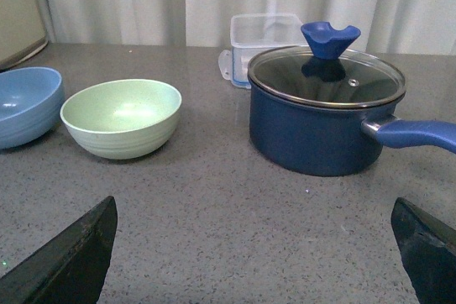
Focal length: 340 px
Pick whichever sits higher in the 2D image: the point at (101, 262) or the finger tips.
The finger tips.
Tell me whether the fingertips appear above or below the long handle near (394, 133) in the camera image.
Below.
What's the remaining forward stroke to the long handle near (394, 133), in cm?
17.3cm.
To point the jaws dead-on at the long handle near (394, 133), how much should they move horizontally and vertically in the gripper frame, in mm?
Right by 142mm, then down by 76mm.
